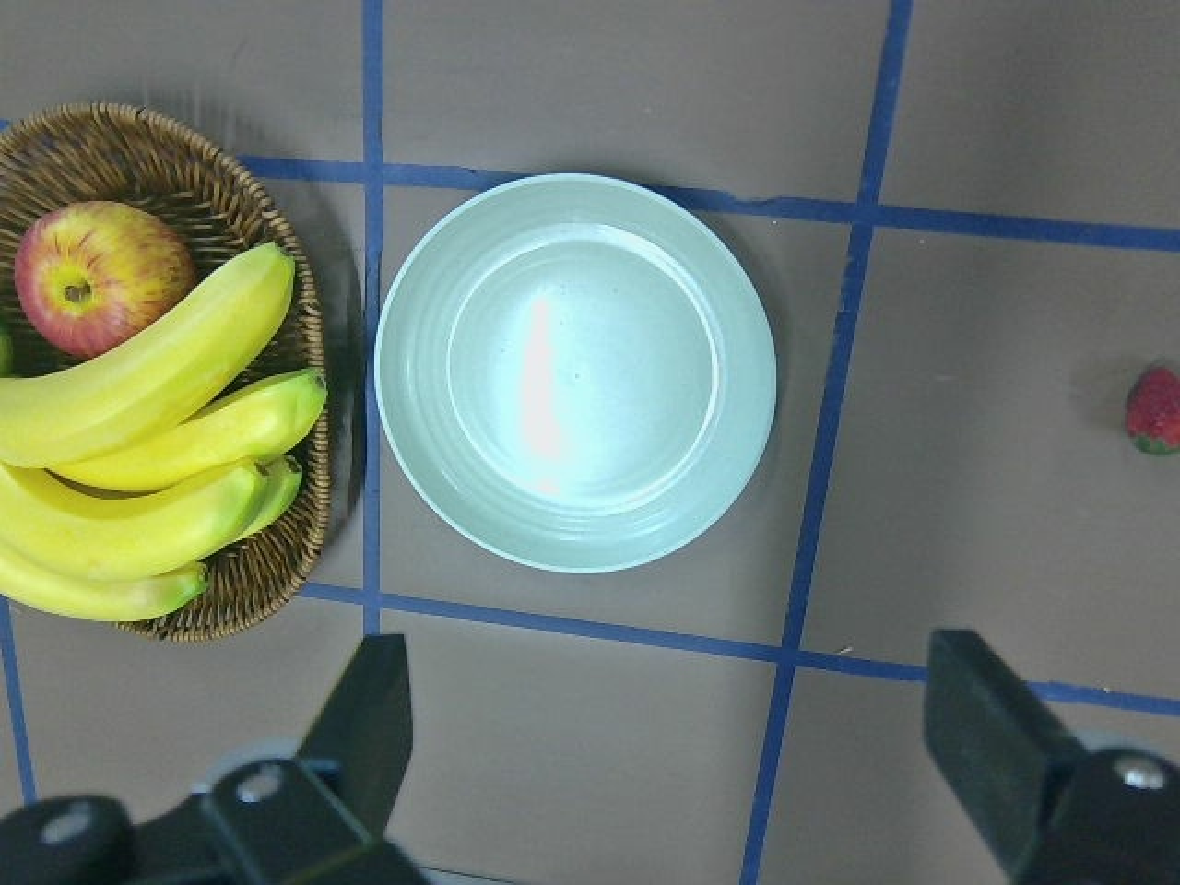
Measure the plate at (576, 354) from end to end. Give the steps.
Actual size ≈ 19.5 cm
Endpoints: (375, 373), (775, 373)
Apparent size = 775 − 375 = 400 px
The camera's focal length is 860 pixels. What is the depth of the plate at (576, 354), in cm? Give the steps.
Depth = focal length × actual size / apparent size = 860 × 19.5 / 400 = 41.9 cm
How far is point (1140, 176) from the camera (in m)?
0.383
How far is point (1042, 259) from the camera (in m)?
0.398
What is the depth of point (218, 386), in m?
0.396
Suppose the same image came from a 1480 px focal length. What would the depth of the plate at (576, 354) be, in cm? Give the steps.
Depth = focal length × actual size / apparent size = 1480 × 19.5 / 400 = 72.2 cm
